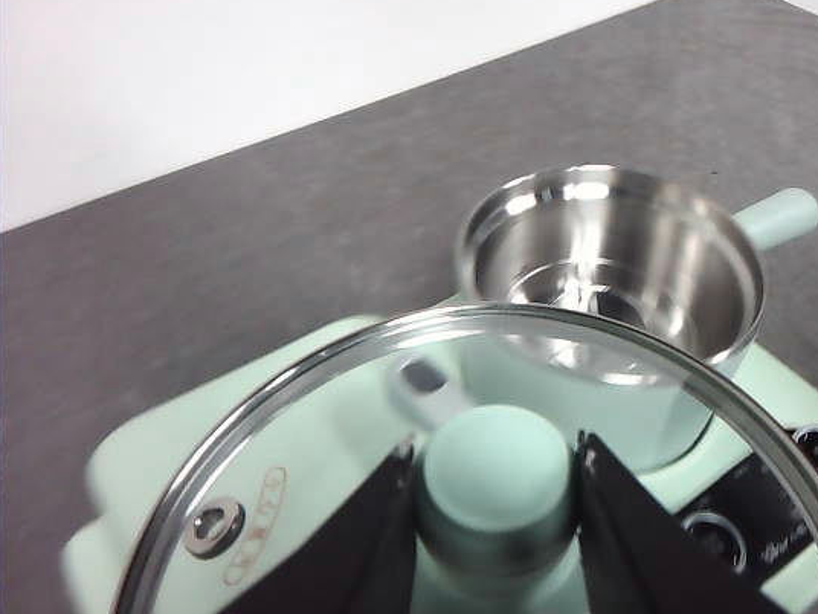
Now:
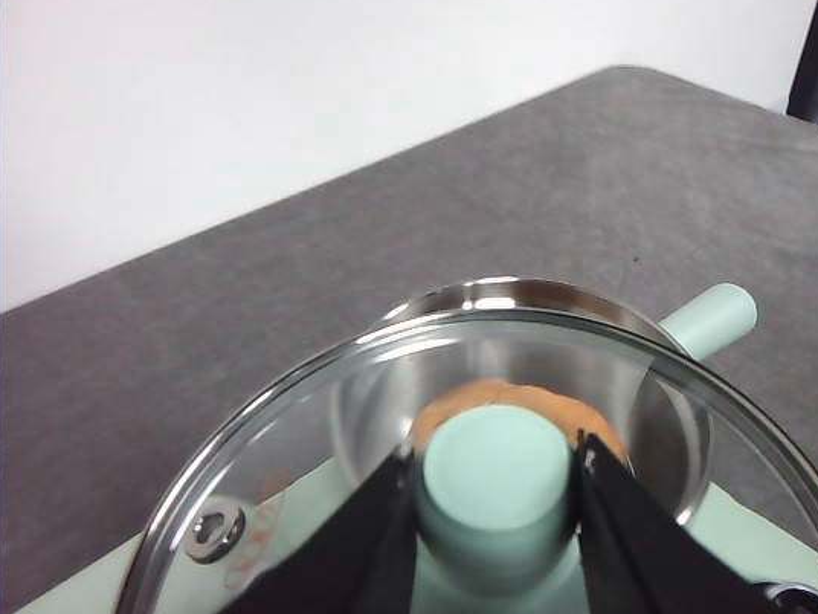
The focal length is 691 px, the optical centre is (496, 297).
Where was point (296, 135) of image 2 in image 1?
[410, 35]
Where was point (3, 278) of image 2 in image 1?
[165, 146]
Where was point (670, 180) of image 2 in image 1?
[757, 101]
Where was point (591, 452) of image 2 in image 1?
on the gripper
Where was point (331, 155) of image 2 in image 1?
[439, 56]
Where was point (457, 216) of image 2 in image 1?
[550, 121]
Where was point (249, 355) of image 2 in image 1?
[368, 227]
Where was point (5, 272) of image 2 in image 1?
[166, 140]
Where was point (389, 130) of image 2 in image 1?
[492, 36]
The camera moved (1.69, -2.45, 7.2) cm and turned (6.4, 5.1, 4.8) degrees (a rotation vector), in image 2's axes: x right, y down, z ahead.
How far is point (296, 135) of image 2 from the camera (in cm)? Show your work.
In image 1: (410, 35)
Lens distortion: small
Corrected for the turn = (410, 35) rotated by (-6.4, -5.1, -4.8) degrees = (333, 127)
Parallax in x = 333 - 296 = 37 px
Pixels from centre = 333 - 496 = -163 px
Depth = (focal length * move right - pixels from centre * move ahead) / parallax = (691 * 1.69 - (-163) * 7.2) / 37 = (1167.79 - (-1173.6)) / 37 = 2341.39 / 37 = 63.3 cm
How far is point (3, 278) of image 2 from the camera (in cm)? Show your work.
In image 1: (165, 146)
Lens distortion: small
Corrected for the turn = (165, 146) rotated by (-6.4, -5.1, -4.8) degrees = (83, 251)
Parallax in x = 83 - 3 = 80 px
Pixels from centre = 83 - 496 = -413 px
Depth = (focal length * move right - pixels from centre * move ahead) / parallax = (691 * 1.69 - (-413) * 7.2) / 80 = (1167.79 - (-2973.6)) / 80 = 4141.39 / 80 = 51.8 cm
